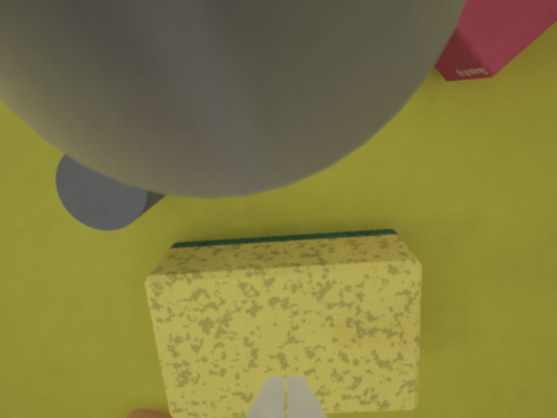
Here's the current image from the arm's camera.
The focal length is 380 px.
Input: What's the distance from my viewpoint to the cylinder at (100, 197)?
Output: 0.120 m
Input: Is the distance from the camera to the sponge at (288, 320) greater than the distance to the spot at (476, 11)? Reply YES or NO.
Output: YES
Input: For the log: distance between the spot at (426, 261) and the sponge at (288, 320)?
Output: 0.071 m
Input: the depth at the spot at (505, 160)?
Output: 0.158 m
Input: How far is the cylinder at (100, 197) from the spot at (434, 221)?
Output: 0.132 m
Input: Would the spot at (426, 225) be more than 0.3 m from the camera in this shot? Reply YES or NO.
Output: NO
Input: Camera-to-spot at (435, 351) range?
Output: 0.185 m
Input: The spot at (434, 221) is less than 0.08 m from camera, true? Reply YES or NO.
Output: NO
